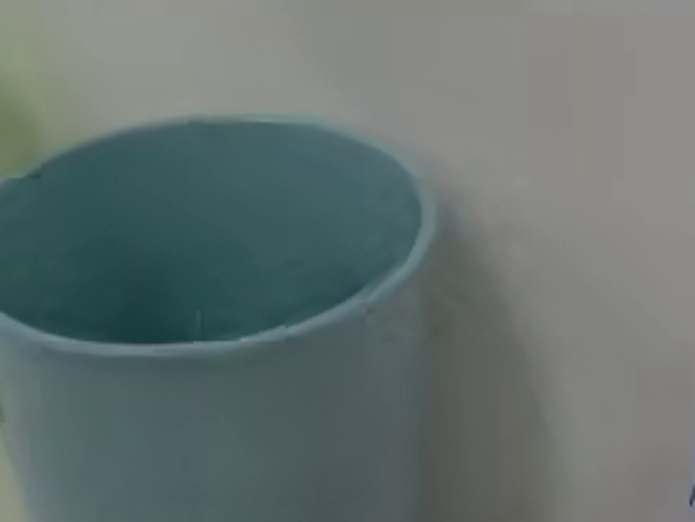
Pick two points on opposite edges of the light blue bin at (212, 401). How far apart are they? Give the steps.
True size: about 14.1 cm
Opposite edges: (31, 517), (424, 400)
Size in the image = sqrt((424 - 31)^2 + (517 - 400)^2) = 410 px
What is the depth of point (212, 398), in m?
0.281
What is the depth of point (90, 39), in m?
0.501
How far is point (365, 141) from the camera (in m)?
0.384
